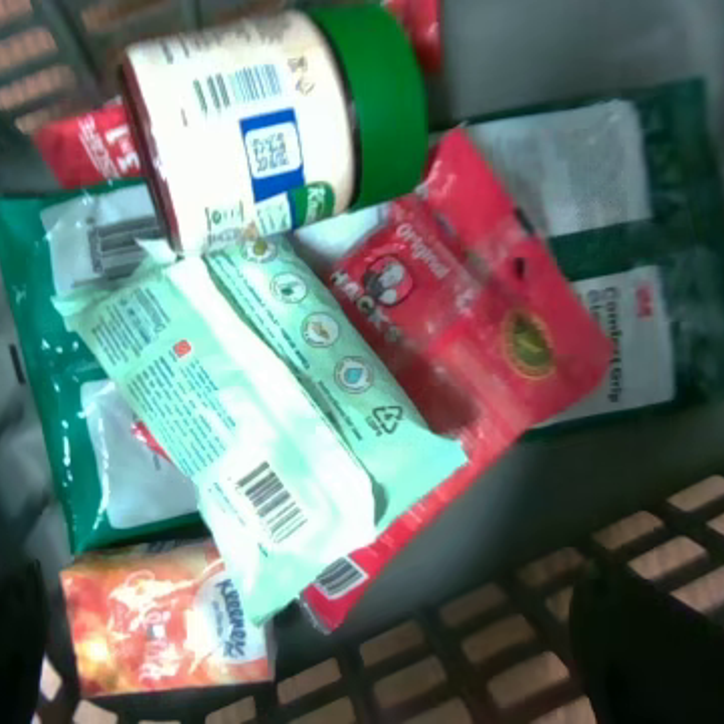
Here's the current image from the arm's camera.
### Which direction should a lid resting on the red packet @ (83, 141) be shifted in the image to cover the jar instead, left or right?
right

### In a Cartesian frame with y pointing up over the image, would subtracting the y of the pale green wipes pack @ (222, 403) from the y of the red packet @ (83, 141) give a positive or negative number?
positive

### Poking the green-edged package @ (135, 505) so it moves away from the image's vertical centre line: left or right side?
right

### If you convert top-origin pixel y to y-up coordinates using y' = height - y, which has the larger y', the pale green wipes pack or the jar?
the jar

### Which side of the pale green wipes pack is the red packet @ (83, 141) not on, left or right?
right

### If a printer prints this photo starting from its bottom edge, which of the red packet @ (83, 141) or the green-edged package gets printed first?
the green-edged package

